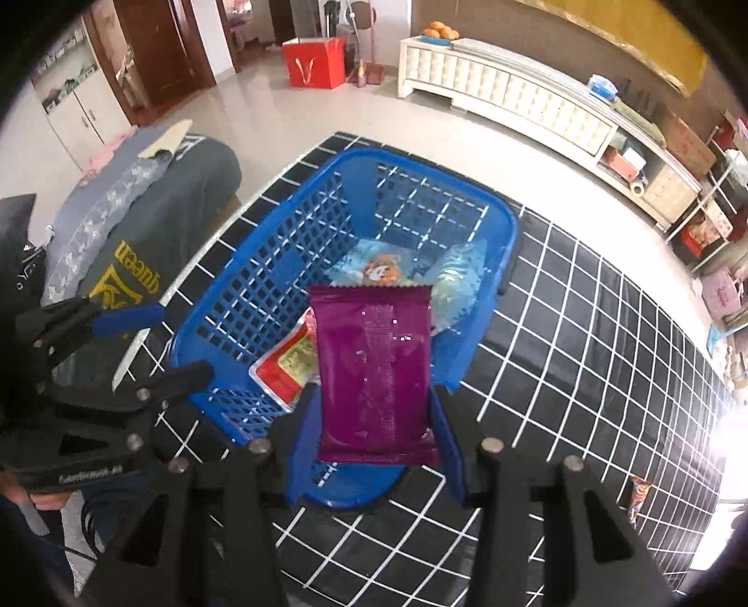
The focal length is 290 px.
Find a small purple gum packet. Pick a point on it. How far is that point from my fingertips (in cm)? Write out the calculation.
Where the fingertips would meet: at (377, 397), depth ~ 12.9 cm
Small purple gum packet: at (372, 331), depth ~ 11.2 cm
Forward = object depth - fingertip depth = 11.2 - 12.9 = -1.7 cm
Right of the fingertips ~ -0.2 cm
Down from the fingertips ~ -3.1 cm
Total distance = sqrt(forward**2 + right**2 + down**2) = sqrt((-1.7)**2 + (-0.2)**2 + (-3.1)**2) = 3.5 cm
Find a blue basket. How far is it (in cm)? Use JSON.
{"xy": [388, 197], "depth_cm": 26.7}
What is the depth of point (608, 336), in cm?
28.6
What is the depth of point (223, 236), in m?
0.352
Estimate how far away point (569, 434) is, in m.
0.245
